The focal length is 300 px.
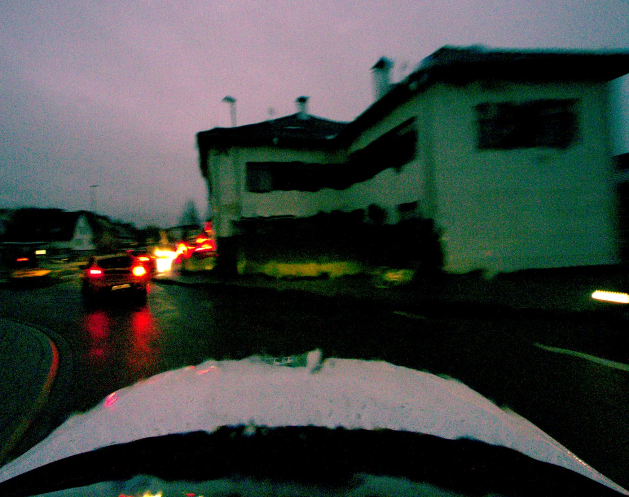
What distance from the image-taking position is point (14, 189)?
44.2 ft

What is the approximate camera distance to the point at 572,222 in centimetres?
1235

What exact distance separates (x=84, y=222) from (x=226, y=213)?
5927 centimetres

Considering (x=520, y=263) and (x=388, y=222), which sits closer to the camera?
(x=520, y=263)

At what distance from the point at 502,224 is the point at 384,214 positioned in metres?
4.71

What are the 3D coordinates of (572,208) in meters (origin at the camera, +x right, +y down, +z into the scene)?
(9.60, -1.49, 12.38)

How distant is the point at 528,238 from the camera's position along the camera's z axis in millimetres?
12121

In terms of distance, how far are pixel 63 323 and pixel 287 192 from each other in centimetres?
1336

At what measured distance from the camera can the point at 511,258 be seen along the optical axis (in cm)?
1205

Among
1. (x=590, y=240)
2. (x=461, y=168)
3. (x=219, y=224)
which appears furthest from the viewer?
(x=219, y=224)

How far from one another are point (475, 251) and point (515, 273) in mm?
1656

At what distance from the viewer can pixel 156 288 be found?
9.21 m

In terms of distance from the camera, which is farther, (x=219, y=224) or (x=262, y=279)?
(x=219, y=224)

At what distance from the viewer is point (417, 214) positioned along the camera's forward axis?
1269cm

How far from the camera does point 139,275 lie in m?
8.95

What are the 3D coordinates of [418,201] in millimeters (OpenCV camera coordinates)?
(4164, -1905, 12875)

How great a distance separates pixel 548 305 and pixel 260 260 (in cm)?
995

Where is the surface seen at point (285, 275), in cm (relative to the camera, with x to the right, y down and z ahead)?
(-133, 113, 1273)

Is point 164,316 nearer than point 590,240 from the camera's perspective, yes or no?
Yes

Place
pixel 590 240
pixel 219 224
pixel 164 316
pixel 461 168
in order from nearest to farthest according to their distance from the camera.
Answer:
pixel 164 316 → pixel 461 168 → pixel 590 240 → pixel 219 224

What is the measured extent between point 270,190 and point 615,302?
15183 mm

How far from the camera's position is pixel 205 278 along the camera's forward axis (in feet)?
43.9

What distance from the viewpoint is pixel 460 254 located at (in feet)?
38.6
